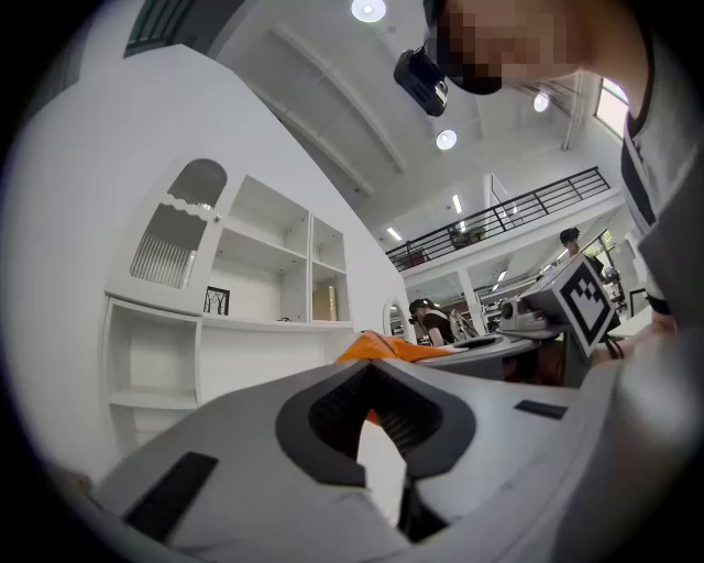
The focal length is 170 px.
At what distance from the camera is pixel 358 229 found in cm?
182.3

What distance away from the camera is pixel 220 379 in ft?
1.603

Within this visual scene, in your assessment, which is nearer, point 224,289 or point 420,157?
point 224,289

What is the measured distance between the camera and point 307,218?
31.87 inches

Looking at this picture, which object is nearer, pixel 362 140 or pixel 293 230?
pixel 293 230

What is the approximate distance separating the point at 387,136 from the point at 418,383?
3353 millimetres

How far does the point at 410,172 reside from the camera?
2876 mm

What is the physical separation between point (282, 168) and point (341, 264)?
35.21 inches

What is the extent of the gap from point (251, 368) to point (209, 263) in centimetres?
48.2

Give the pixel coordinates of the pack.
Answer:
[380, 348]

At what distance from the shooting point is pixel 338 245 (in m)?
1.013

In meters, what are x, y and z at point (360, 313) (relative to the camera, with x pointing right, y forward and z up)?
(0.027, 1.388, -0.271)

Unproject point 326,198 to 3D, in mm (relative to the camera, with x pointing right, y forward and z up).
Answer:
(-294, 1465, 797)

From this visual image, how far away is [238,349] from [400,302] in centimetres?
189.0

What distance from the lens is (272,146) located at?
100.3 centimetres

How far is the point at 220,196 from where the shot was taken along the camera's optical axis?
1.529ft

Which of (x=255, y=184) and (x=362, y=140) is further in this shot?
(x=362, y=140)

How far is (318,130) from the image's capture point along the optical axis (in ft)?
6.754
